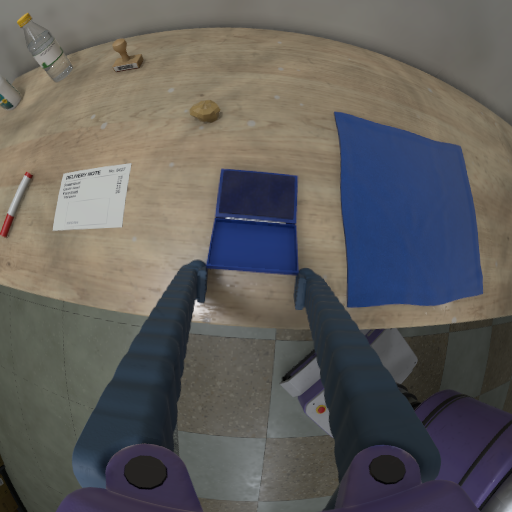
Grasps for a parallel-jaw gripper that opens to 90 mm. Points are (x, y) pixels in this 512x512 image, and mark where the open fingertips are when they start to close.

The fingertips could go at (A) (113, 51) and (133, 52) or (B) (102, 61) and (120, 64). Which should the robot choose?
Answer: A

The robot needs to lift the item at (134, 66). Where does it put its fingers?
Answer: [[108, 54], [137, 48]]

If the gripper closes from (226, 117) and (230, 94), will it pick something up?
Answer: No

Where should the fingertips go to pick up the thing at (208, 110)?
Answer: [[181, 115], [229, 115]]

